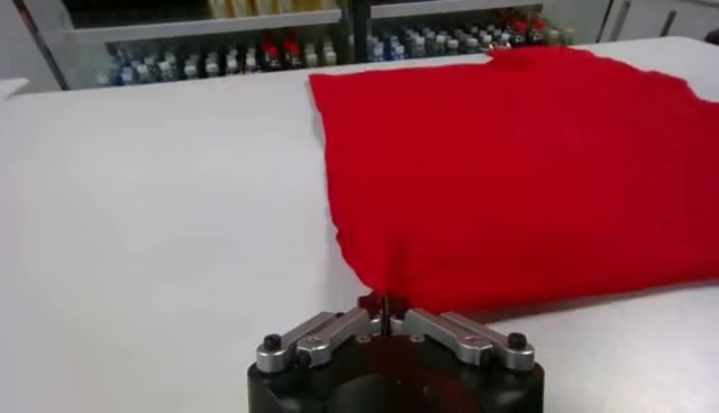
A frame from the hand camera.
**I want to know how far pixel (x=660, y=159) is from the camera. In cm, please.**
39.6 cm

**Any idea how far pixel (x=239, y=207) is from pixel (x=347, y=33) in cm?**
105.8 cm

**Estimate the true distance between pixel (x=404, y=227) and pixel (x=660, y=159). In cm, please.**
30.6 cm

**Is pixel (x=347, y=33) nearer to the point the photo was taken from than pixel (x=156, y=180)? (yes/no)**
no

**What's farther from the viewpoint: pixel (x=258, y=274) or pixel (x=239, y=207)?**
pixel (x=239, y=207)

